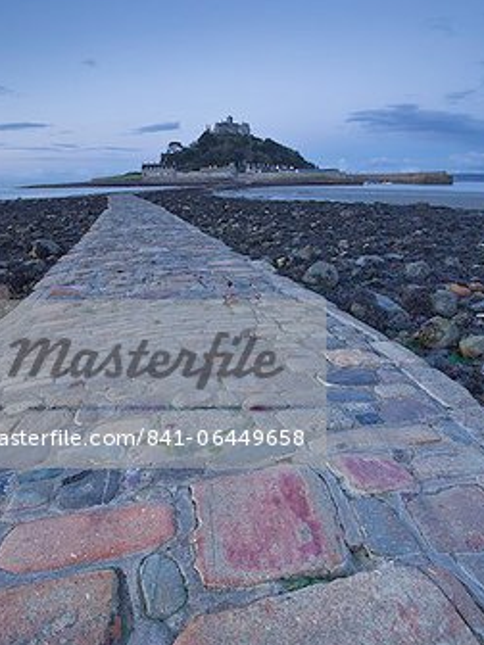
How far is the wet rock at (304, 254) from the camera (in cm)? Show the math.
Edges: (292, 257), (318, 250)
Physical size ≈ 36.0 cm
Size in the image = √((318 - 292)² + (257 - 250)²) = 27 px
Focal length ≈ 550 px
Depth = focal length × physical size / size in the image = 550 × 36.0 / 27 = 733.3 cm
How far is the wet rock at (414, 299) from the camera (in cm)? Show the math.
Edges: (400, 299), (431, 299)
Physical size ≈ 27.7 cm
Size in the image = 431 - 400 = 31 px
Depth = focal length × physical size / size in the image = 550 × 27.7 / 31 = 491.5 cm
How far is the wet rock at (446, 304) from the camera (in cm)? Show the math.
Edges: (445, 288), (445, 317)
Physical size ≈ 25.7 cm
Size in the image = 317 - 288 = 29 px
Depth = focal length × physical size / size in the image = 550 × 25.7 / 29 = 487.4 cm
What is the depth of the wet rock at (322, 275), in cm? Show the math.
Edges: (302, 276), (338, 276)
Physical size ≈ 37.7 cm
Size in the image = 338 - 302 = 36 px
Depth = focal length × physical size / size in the image = 550 × 37.7 / 36 = 576.0 cm
